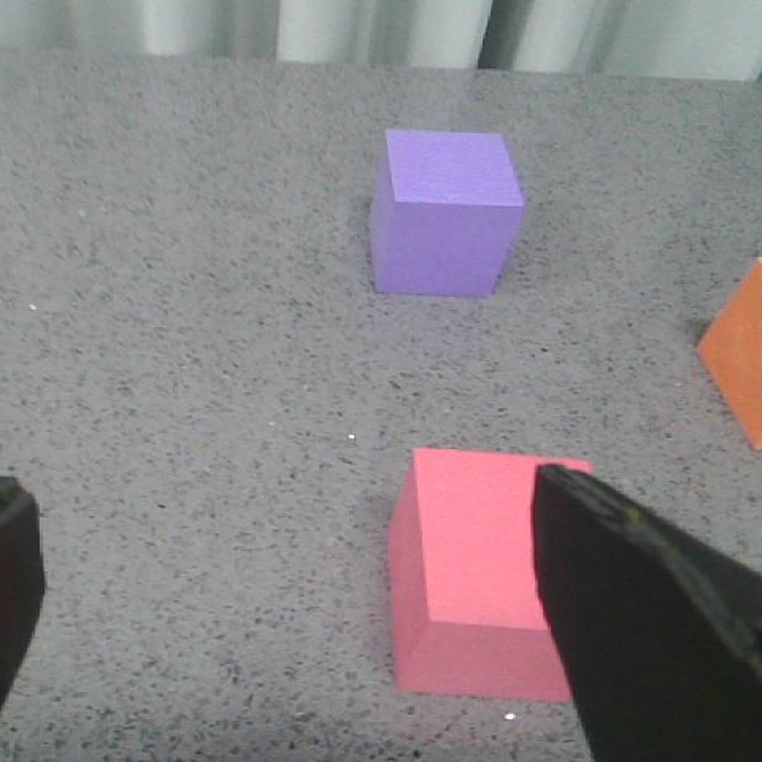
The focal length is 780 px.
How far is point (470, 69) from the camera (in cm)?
56.4
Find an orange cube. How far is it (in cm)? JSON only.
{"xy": [745, 348], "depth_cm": 35.3}
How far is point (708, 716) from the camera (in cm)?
7.3
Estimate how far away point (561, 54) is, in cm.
57.1
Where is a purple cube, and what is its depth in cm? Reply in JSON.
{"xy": [448, 205], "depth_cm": 36.1}
